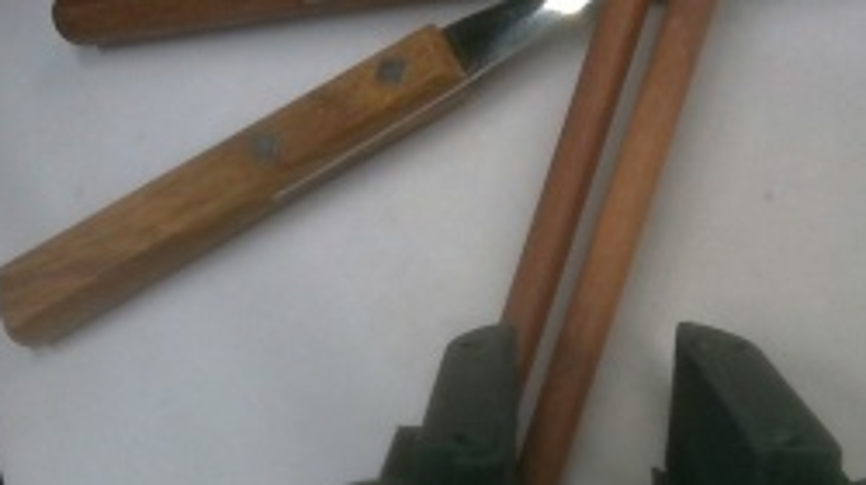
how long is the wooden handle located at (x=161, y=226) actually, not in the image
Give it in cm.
9.5
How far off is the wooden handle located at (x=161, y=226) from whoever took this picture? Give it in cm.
13.5
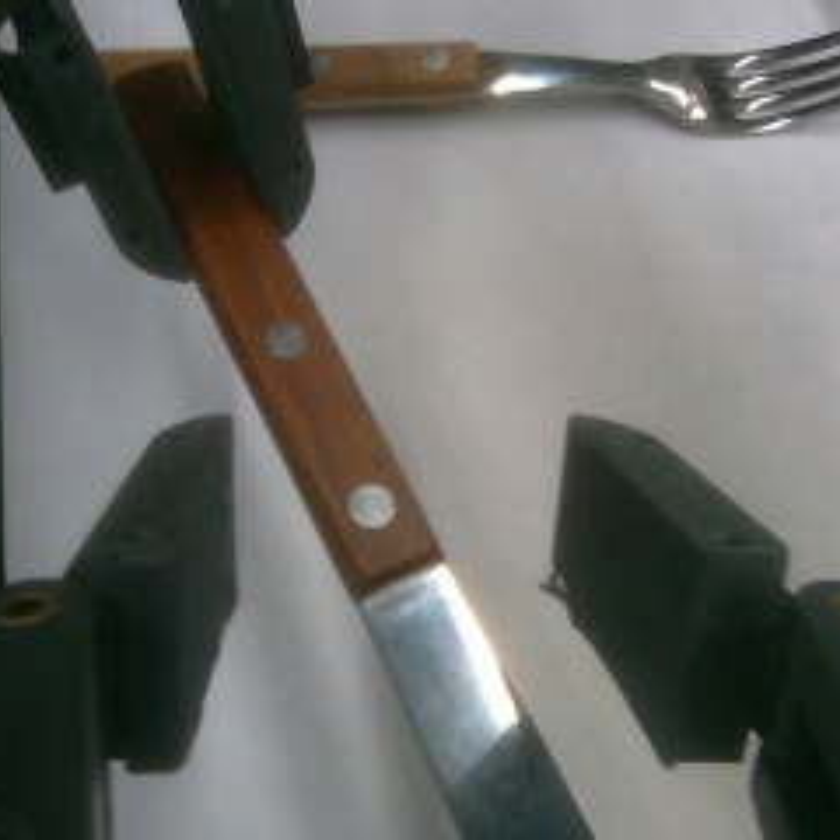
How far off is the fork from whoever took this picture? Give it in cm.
18.3
